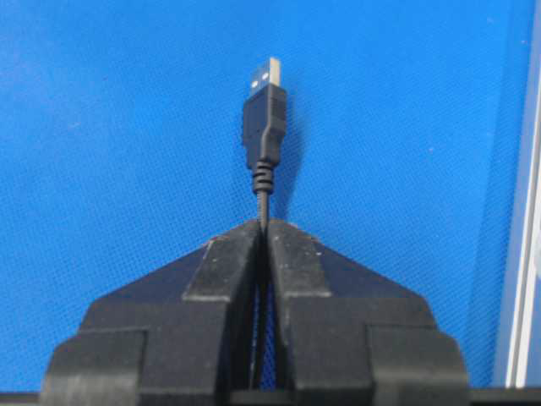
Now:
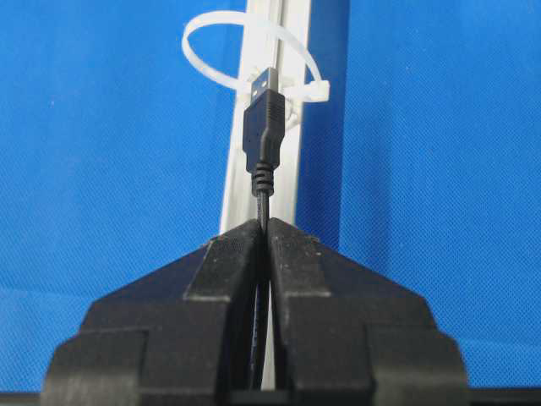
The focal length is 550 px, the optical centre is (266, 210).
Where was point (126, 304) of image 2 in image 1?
on the gripper
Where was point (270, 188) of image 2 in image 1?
moved
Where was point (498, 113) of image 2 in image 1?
out of view
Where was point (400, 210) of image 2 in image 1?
out of view
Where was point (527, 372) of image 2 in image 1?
out of view
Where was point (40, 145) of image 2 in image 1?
hidden
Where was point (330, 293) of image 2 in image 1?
on the gripper
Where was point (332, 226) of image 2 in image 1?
out of view
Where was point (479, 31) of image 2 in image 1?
out of view
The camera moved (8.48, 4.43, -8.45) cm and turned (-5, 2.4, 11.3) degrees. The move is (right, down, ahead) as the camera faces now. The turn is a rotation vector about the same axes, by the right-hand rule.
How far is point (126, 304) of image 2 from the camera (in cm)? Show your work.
In image 1: it moves with the camera, so can't triangulate
Estimated depth ≈ 8.9 cm
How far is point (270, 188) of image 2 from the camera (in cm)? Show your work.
In image 1: it moved, so can't triangulate
Estimated depth ≈ 14.7 cm
